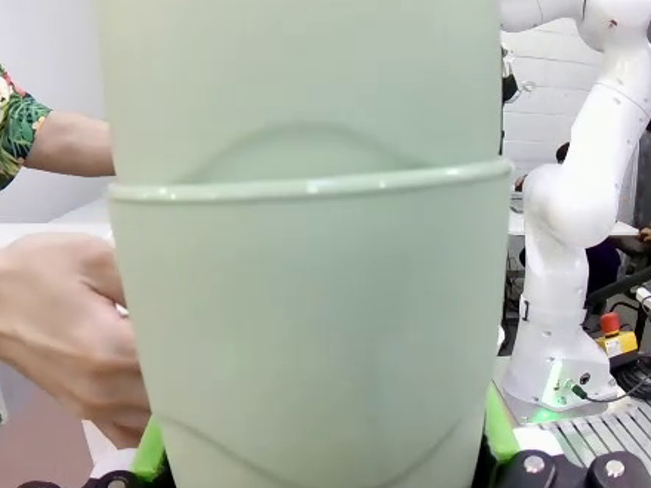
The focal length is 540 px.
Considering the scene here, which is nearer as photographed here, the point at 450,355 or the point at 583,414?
the point at 450,355

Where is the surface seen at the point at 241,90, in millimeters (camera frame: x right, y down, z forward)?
(-11, -21, 69)

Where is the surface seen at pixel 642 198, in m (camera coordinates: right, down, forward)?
(2.365, -0.322, 3.508)

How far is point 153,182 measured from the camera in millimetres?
78

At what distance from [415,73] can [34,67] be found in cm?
259.4

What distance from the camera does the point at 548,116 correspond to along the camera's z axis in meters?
3.532

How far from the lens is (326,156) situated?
0.071 meters

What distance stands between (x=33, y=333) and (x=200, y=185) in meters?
0.208

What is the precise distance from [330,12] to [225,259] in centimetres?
3.7

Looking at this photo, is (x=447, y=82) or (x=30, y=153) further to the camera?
(x=30, y=153)

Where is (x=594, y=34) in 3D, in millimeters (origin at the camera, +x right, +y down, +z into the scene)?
(431, -326, 734)

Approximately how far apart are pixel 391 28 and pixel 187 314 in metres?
0.051

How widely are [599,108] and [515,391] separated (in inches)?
19.59

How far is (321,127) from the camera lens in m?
0.070

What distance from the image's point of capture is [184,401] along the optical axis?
0.086 meters

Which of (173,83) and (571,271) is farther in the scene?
(571,271)

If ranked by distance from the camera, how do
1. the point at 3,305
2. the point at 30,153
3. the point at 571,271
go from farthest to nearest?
the point at 571,271 > the point at 30,153 > the point at 3,305

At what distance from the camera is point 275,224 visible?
7.1cm

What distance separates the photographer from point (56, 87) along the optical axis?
2399mm

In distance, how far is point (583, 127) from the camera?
0.761 meters

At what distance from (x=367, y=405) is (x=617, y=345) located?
1049 mm

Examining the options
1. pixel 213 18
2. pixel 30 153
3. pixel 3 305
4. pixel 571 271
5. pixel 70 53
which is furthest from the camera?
pixel 70 53

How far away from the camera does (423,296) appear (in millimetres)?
79
